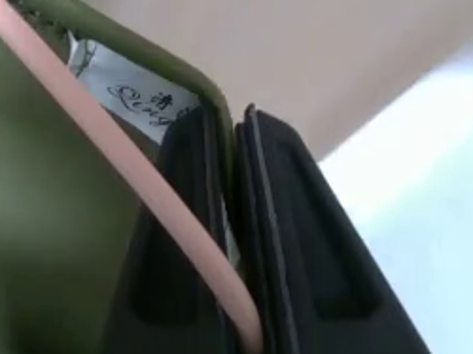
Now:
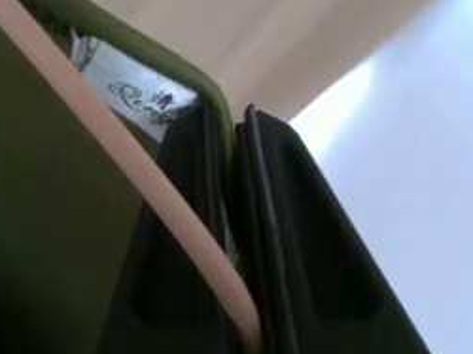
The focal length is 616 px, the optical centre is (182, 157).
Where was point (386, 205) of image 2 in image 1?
[465, 196]
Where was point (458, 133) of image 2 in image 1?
out of view
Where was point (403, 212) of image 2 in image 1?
out of view
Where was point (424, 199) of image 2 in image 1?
out of view
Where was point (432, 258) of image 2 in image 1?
out of view
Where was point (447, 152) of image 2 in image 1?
out of view
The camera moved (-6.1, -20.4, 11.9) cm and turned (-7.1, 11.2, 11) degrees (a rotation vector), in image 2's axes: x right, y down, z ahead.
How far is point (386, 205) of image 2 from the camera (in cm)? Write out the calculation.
Same point in image 1: (465, 196)
Lens distortion: small
Corrected for the turn = (465, 196) rotated by (7.1, -11.2, -11) degrees = (326, 79)
Disparity in y = 79 - 205 = -126 px
Pixels from centre = 79 - 157 = -78 px
Depth = (focal length * move down - pixels from centre * move ahead) / disparity = (616 * (-20.4) - (-78) * 11.9) / (-126) = (-12566.4 - (-928.2)) / (-126) = -11638.2 / (-126) = 92.4 cm
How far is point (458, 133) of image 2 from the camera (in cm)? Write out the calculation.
Same point in image 1: out of view, so can't triangulate
Estimated depth: about 84.1 cm
